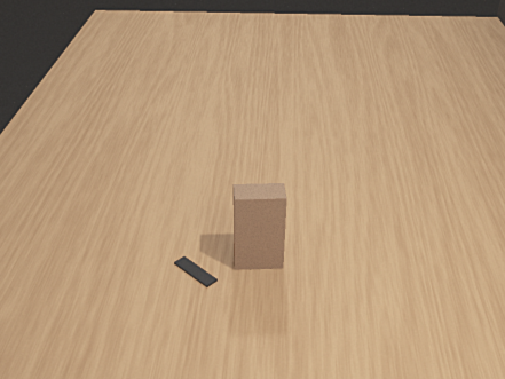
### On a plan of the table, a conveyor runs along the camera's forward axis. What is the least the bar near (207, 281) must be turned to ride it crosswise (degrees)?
~44 deg

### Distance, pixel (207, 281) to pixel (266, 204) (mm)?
~147 millimetres

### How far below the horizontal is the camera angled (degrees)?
~34 deg

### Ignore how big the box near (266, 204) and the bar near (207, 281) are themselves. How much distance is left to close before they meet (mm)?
~35 millimetres

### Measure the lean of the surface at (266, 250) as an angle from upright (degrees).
~0 deg

